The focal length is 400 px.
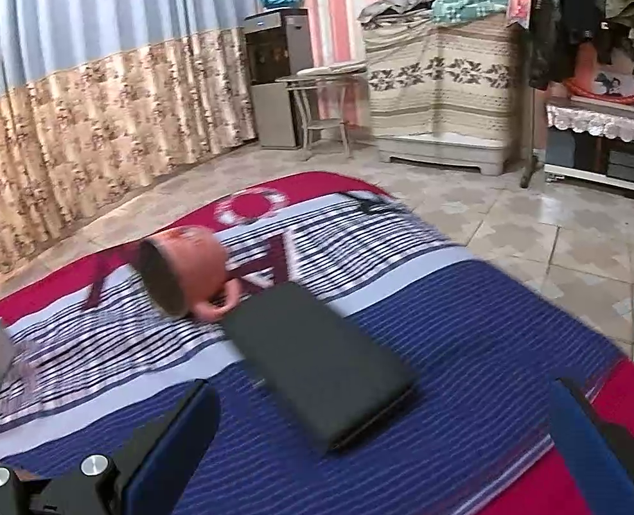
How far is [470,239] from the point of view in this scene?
1372 millimetres

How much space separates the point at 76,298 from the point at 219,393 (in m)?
0.240

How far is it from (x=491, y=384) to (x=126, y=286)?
361 millimetres

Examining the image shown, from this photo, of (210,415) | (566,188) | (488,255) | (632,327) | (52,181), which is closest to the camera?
(210,415)

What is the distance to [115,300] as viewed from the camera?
0.379 meters

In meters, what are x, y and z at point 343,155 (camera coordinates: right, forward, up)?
(0.155, 2.441, 0.639)

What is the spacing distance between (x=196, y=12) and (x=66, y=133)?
1206 millimetres

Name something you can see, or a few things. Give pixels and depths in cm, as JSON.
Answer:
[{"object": "striped red-and-blue blanket", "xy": [316, 506], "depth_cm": 18.6}, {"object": "flat black case", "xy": [319, 371], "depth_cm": 25.5}, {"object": "pink mug", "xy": [184, 278], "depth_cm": 31.8}]

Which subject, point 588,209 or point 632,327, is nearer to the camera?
point 632,327

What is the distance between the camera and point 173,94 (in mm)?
2445

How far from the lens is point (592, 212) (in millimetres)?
1416

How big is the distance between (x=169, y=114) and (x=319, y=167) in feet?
3.759

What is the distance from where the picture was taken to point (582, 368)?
22.3cm

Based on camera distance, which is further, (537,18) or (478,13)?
(478,13)

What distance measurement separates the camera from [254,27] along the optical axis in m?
2.479

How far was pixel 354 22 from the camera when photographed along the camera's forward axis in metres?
2.362

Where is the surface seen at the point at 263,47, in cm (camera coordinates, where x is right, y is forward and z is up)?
(-42.8, 255.1, 149.5)

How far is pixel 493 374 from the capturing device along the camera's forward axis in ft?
0.791
